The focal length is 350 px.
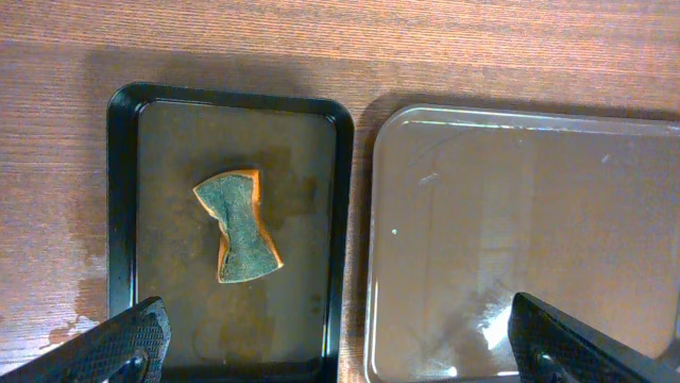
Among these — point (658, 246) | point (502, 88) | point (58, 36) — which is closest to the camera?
point (58, 36)

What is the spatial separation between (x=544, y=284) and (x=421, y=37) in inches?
11.83

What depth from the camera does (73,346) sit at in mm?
66

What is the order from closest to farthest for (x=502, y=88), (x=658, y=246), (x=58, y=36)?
(x=58, y=36) < (x=502, y=88) < (x=658, y=246)

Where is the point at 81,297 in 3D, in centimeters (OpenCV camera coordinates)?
(-22.9, 9.3, 30.1)

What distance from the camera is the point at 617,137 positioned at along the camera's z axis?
0.386m

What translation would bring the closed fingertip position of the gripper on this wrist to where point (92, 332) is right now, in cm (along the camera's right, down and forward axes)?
(-5.1, -0.4, -2.4)

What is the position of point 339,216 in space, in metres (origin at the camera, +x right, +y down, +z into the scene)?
(-0.001, 0.023, 0.327)

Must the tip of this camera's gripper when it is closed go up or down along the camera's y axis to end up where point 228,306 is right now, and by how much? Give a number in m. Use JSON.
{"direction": "down", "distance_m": 0.074}

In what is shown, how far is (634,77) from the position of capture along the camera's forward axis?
0.384m

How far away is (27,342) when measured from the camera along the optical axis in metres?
0.297

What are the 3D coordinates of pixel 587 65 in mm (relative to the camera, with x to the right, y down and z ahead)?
(267, -138, 371)

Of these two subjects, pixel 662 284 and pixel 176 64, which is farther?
pixel 662 284

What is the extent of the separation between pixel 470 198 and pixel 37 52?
407 mm

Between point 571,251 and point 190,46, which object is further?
point 571,251

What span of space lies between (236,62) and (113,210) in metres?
0.159

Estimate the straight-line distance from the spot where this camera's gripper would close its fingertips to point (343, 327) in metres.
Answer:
0.273

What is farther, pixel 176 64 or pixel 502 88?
pixel 502 88

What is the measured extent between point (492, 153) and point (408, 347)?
0.221m

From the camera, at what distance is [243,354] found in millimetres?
330

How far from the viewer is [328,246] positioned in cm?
33.5

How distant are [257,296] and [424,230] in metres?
0.177

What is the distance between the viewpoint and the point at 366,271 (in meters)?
0.346

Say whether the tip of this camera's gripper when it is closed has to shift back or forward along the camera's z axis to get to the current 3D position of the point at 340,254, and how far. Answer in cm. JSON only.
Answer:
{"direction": "forward", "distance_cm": 23.3}

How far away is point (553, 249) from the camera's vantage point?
384 millimetres

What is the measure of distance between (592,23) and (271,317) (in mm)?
453

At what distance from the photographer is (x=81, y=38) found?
11.07 inches
